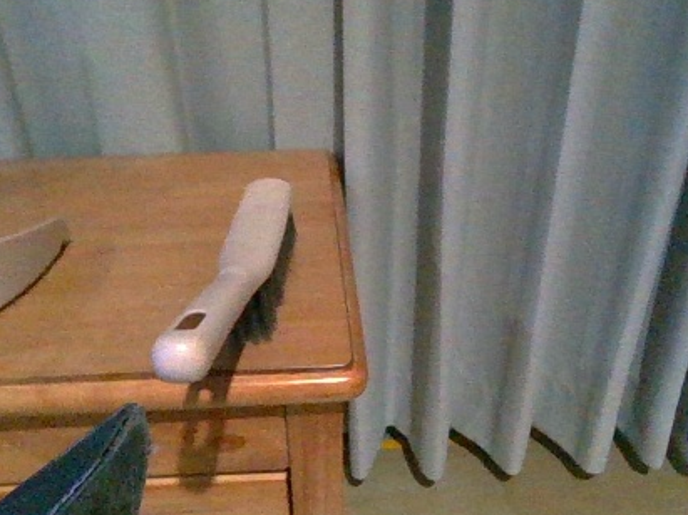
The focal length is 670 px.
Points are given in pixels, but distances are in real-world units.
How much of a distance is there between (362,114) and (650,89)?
1.080ft

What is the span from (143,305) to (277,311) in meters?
0.101

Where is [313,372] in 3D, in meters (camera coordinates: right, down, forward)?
(-0.019, 0.073, 0.424)

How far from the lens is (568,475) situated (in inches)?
39.33

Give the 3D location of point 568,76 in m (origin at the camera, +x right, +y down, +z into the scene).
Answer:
(0.237, -0.192, 0.704)

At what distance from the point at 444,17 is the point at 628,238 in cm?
37.2

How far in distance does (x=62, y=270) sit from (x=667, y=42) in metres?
0.649

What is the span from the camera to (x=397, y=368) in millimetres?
926

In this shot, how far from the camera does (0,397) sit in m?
0.415

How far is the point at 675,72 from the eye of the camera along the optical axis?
0.719 meters

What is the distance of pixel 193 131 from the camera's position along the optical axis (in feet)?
2.587

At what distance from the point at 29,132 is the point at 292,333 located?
0.497m

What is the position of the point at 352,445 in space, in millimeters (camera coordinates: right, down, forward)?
(12, 271, 950)

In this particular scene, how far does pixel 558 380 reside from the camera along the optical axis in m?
0.957

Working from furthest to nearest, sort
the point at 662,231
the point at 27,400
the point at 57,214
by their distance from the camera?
the point at 662,231, the point at 57,214, the point at 27,400

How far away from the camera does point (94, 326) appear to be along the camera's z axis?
0.468 m

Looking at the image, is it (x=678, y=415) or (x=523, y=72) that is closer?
(x=523, y=72)

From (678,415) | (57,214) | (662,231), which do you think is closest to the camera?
(57,214)

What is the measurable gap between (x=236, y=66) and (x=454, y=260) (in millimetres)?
334

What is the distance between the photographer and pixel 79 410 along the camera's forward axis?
0.419m

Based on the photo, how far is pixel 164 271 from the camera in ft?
1.747

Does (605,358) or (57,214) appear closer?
(57,214)
